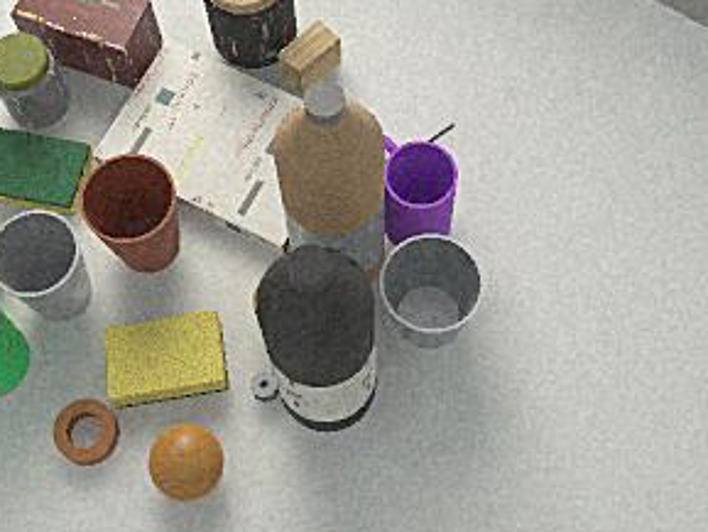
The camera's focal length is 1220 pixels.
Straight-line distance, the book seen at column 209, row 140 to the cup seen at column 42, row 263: 197 mm.
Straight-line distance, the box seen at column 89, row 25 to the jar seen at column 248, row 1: 164 mm.
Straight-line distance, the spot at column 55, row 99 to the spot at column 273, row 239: 261 mm.
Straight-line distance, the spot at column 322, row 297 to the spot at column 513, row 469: 330 mm.
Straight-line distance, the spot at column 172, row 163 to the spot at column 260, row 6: 174 mm.
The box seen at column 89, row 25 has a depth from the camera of 1165 mm.
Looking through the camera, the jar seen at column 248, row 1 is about 1127 mm away.
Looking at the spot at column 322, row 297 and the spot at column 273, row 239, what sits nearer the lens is the spot at column 322, row 297.
